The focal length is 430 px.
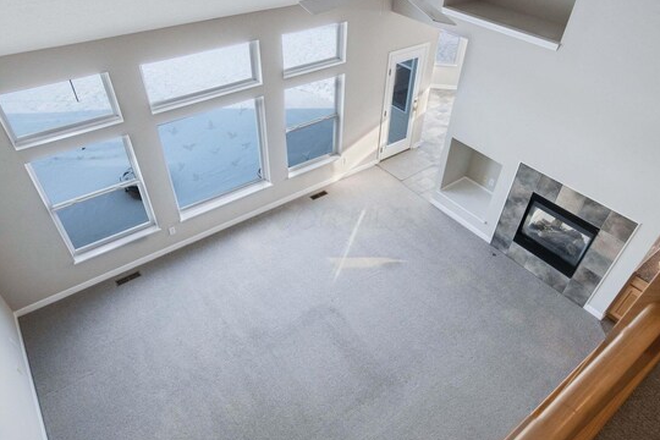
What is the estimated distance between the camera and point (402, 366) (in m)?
4.84

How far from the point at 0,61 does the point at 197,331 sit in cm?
332

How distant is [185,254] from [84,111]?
2.21 m

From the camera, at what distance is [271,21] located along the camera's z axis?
5.23m

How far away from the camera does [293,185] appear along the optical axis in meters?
6.95

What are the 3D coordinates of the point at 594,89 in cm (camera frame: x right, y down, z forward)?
(275, -135, 449)

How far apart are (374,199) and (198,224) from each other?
9.20ft

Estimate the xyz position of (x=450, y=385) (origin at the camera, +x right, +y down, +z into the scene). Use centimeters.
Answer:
(130, 178, 468)

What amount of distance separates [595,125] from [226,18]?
13.8 feet

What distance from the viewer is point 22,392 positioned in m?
4.09

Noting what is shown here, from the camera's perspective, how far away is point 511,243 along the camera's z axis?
6.09 meters

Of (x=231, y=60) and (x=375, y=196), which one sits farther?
(x=375, y=196)

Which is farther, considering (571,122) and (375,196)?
(375,196)

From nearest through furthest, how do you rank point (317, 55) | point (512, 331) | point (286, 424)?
point (286, 424)
point (512, 331)
point (317, 55)

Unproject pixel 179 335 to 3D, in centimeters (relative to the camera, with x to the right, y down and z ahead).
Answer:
(-178, 136, 512)

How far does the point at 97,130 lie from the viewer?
15.4 feet

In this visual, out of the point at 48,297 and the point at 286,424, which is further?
the point at 48,297

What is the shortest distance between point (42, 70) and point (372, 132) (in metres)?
4.80

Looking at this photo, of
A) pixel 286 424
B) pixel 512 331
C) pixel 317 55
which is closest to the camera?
pixel 286 424

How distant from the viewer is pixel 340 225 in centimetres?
663

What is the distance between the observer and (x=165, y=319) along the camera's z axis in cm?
529

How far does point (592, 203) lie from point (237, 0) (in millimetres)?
4506

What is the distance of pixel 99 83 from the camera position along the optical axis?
4657mm
